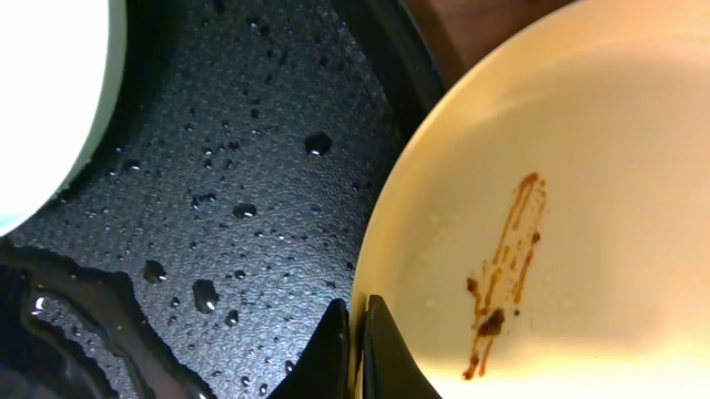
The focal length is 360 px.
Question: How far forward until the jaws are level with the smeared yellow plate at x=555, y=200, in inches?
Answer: ~1.3 in.

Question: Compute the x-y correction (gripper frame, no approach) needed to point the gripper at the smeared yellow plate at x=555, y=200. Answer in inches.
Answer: Right: 2.6 in, up: 0.9 in.

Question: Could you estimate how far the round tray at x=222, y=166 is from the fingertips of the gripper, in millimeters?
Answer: ~77 mm.

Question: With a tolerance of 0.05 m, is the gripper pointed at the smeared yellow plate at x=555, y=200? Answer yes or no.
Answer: No.

